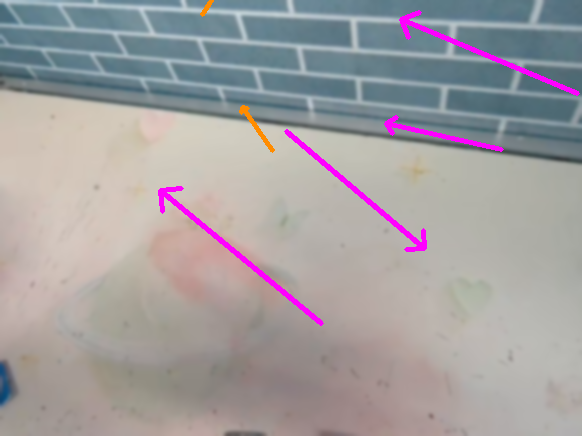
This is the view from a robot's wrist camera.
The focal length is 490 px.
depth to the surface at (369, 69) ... 54.7 cm
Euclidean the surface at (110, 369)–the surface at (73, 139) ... 31.0 cm
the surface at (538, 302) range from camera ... 48.1 cm
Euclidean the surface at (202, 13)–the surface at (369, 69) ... 19.5 cm
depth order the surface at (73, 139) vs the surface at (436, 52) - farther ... The surface at (73, 139)
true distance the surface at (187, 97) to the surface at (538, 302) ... 46.7 cm
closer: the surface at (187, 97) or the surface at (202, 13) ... The surface at (202, 13)
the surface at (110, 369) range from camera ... 50.7 cm
